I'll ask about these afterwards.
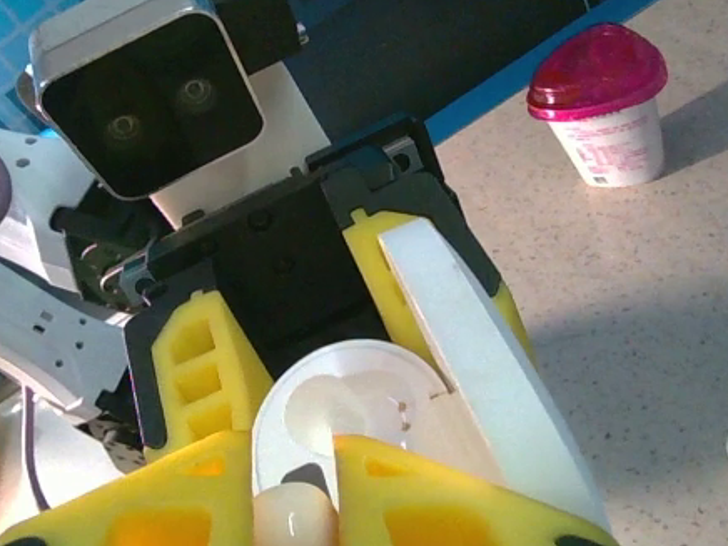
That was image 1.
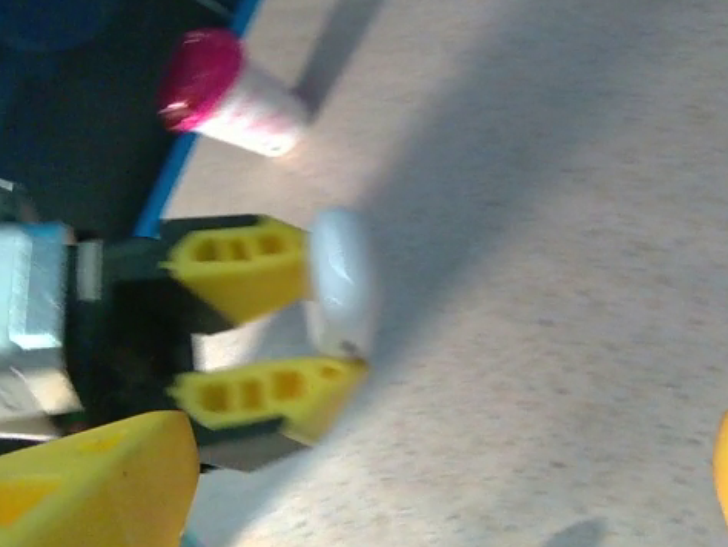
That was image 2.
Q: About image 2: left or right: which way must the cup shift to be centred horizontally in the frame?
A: right
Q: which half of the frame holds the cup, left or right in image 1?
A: right
